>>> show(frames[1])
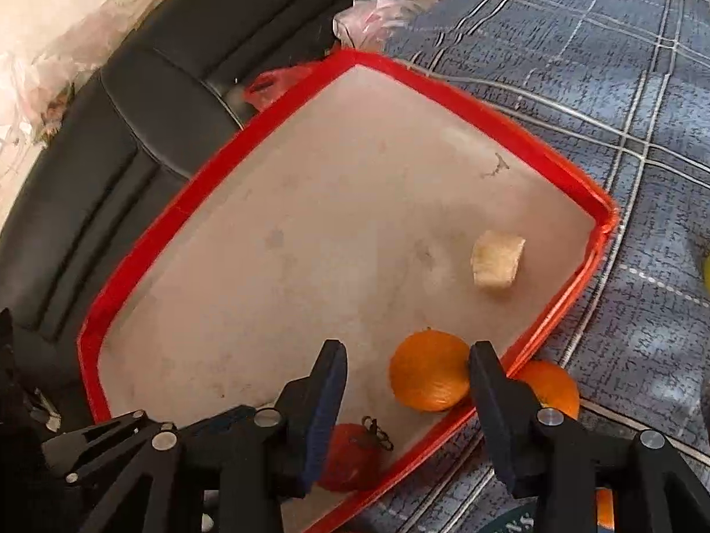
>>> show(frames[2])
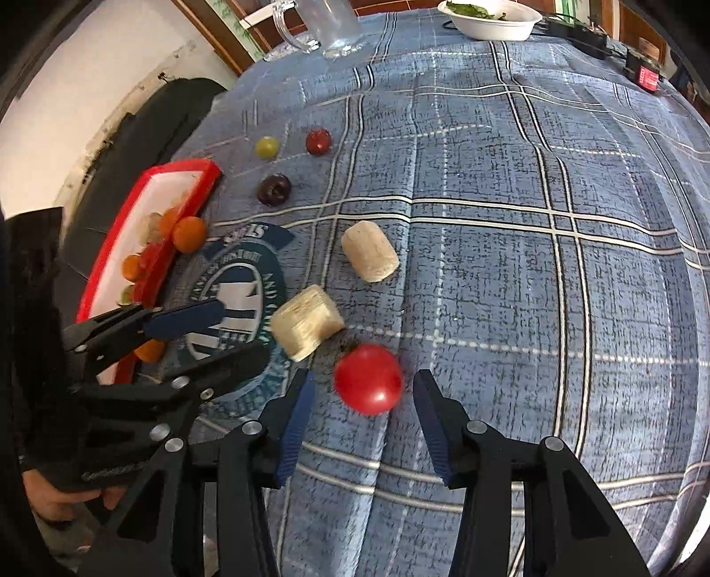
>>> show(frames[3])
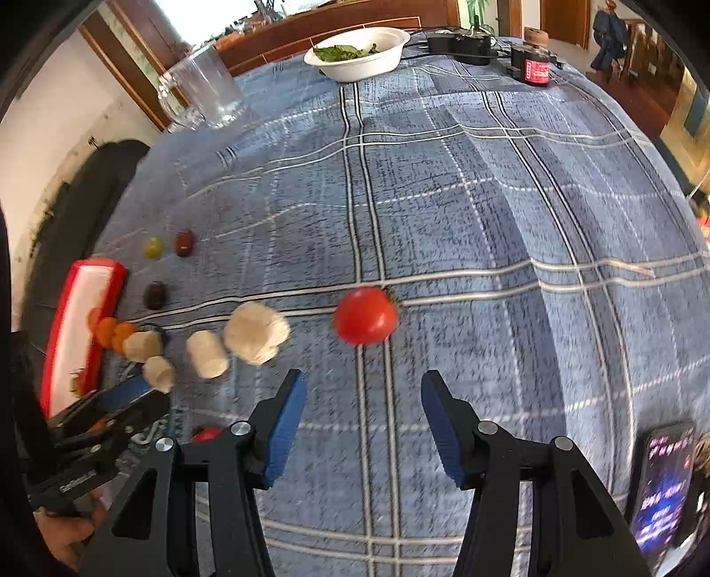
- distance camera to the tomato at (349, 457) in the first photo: 5 in.
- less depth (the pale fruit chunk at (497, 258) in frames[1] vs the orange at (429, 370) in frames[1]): The orange.
